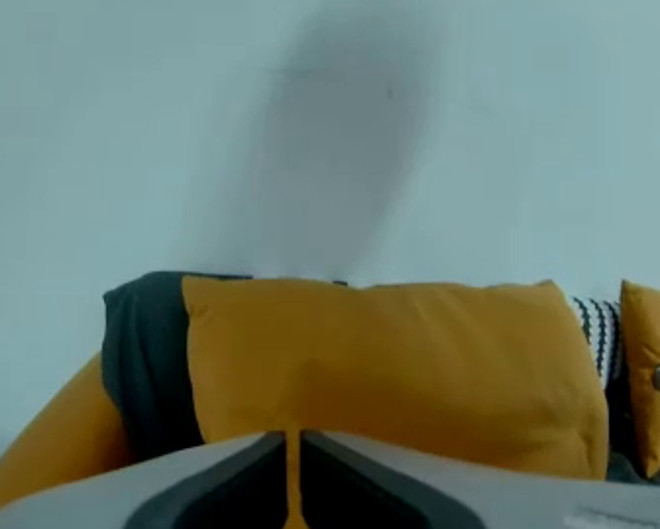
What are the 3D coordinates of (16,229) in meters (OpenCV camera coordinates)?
(-0.446, -0.064, 0.288)

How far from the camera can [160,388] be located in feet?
1.016

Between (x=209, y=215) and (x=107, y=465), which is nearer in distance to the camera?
(x=107, y=465)

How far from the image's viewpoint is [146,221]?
34.6 centimetres

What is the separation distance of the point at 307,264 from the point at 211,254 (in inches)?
5.26

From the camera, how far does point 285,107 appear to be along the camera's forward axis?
36.4 cm

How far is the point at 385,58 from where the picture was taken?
37.9cm

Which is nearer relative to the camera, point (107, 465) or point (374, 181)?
point (107, 465)

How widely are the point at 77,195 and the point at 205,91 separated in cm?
22.3

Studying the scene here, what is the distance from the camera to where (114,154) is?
317 millimetres

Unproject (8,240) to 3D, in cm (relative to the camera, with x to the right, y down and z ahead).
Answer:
(-46.6, -4.7, 28.6)

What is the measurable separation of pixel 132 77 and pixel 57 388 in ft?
1.666

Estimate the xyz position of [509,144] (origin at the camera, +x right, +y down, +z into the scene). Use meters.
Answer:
(0.298, -0.198, 0.450)

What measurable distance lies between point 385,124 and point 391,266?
20.2 centimetres

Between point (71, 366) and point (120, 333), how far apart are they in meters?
0.179

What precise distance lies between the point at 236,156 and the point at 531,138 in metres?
0.481

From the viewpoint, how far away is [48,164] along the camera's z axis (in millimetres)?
289

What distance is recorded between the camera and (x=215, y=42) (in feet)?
1.054

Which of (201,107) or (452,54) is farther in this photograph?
(452,54)

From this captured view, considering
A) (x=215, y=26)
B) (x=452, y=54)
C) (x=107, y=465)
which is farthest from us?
(x=452, y=54)

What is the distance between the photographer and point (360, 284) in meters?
0.436

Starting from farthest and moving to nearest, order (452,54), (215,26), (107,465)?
(452,54)
(215,26)
(107,465)

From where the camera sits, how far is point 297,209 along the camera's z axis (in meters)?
0.396
